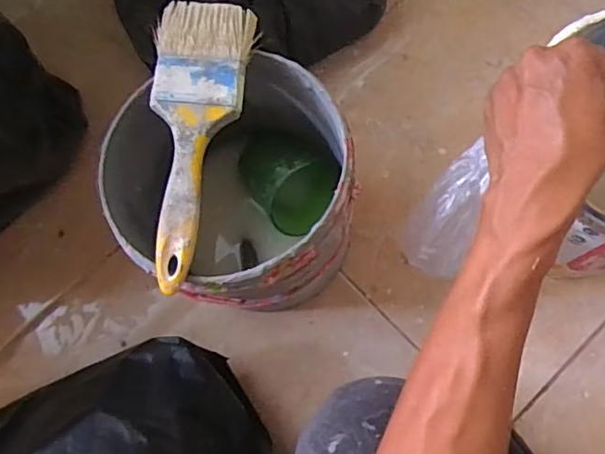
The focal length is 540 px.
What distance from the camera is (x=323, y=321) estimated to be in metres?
0.53

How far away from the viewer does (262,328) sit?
0.53 metres

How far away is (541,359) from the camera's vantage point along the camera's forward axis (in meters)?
0.50

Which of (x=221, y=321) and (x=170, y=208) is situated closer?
(x=170, y=208)

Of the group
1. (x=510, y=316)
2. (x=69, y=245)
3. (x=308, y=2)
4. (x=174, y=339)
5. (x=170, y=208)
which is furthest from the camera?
(x=69, y=245)

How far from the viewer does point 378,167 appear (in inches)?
22.18

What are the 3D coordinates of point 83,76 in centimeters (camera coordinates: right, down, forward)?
(-24.1, -16.7, 63.1)

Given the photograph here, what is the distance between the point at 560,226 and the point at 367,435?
0.18 metres

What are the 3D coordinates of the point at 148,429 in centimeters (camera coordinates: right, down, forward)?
(-11.0, 14.5, 39.3)

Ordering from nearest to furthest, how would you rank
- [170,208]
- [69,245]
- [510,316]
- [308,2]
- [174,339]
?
[510,316] → [170,208] → [174,339] → [308,2] → [69,245]

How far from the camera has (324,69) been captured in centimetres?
58.3

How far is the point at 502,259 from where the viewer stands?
0.29m

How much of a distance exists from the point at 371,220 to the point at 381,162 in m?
0.06

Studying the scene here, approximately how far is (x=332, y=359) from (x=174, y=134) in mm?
261

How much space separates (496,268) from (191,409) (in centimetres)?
25.6

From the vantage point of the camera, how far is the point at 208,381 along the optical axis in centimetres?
44.2

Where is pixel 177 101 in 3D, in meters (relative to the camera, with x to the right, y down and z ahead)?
(-0.084, -0.085, 0.380)

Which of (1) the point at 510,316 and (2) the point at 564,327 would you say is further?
(2) the point at 564,327

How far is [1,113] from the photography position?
0.46 m

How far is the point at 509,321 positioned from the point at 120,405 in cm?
28.8

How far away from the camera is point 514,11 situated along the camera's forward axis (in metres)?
0.59

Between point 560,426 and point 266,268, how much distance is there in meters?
0.33

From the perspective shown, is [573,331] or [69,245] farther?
[69,245]
